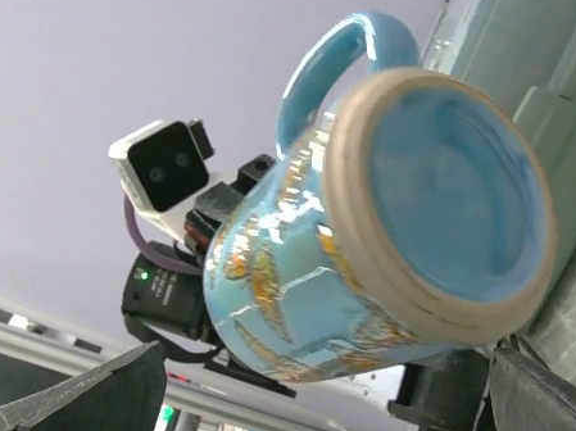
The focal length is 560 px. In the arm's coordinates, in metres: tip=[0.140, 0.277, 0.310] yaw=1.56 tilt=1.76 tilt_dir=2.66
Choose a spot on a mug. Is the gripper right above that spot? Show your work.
Mug: at (379, 261)
Spot straight below the gripper: right of the image
Error right in the image ≈ 0.032 m, after correcting for the viewing angle (in raw pixels, the point is left of the landing spot)
Error up in the image ≈ -0.003 m
Image right, in the arm's axes = (cos(yaw), sin(yaw)) = (cos(1.56), sin(1.56)) = (0.011, 1.000)
Image up, in the arm's axes = (-sin(yaw), cos(yaw)) = (-1.000, 0.011)
Move = error right × image right + error up × image up = 0.032 × (0.011, 1.000) + (-0.003) × (-1.000, 0.011) = (0.003, 0.032) m
New position = tip + move = (0.140, 0.277) + (0.003, 0.032) = (0.143, 0.309) m
Distance to move = √(0.003² + 0.032²) = 0.032 m
Lined up (within 0.02 m)? 0.032 ≥ 0.02, so no
